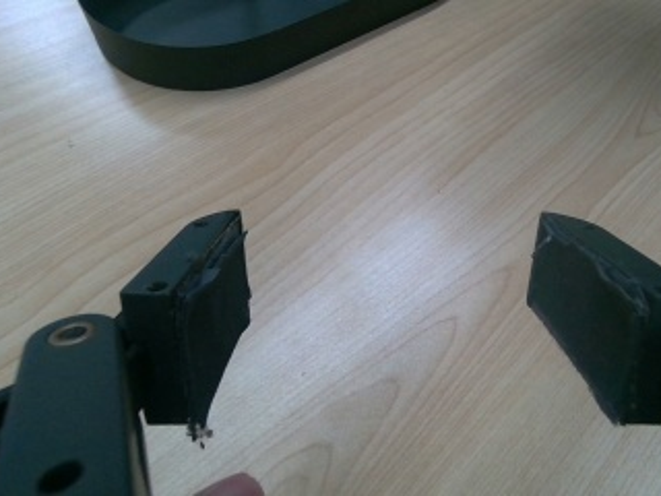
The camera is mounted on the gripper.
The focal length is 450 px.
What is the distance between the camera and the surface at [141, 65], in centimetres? 27.0
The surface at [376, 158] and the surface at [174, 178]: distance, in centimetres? 10.8
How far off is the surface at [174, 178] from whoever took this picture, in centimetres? 24.0
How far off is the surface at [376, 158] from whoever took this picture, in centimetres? 25.0
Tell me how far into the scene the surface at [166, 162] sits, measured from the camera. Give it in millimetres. 246
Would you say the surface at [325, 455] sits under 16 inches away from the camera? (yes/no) yes
